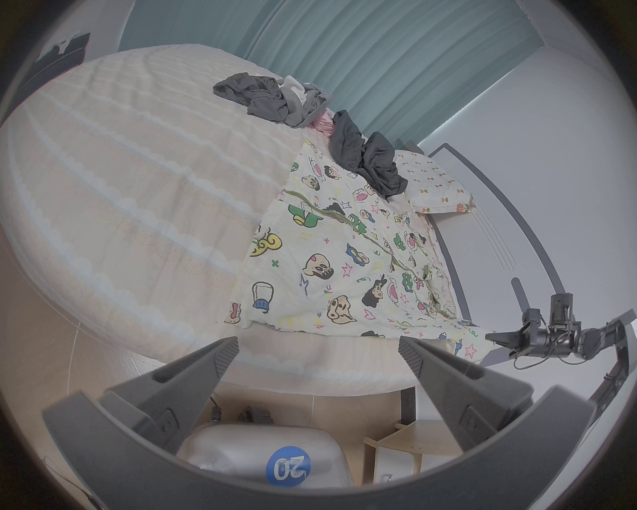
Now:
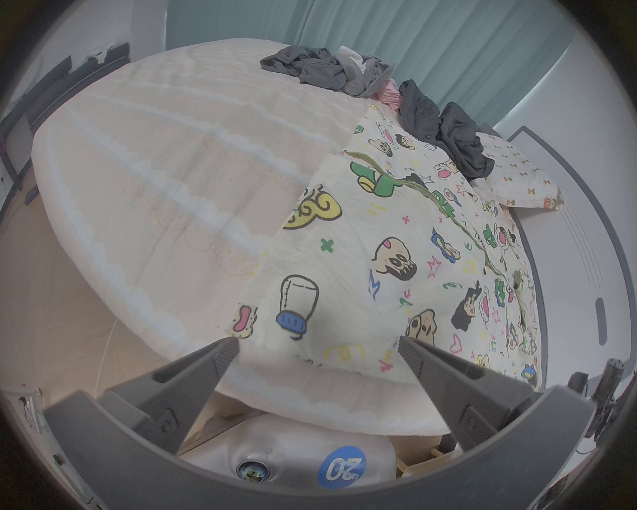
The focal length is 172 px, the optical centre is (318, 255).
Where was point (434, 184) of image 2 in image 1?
[351, 208]
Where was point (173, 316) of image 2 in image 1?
[183, 320]
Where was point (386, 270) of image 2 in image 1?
[313, 273]
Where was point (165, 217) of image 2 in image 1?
[163, 251]
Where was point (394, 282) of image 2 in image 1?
[318, 280]
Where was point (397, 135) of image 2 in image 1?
[325, 167]
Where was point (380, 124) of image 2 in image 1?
[312, 160]
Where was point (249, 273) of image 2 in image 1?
[231, 285]
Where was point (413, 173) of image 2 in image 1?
[334, 202]
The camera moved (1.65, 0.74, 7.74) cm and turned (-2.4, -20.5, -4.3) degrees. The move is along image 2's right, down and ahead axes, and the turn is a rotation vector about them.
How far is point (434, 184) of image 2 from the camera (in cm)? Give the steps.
In image 1: (351, 208)
Lens distortion: too large to triangulate
Estimated depth ≈ 23.2 cm
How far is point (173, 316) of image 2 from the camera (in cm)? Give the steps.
In image 1: (183, 320)
Lens distortion: too large to triangulate
Estimated depth ≈ 8.3 cm
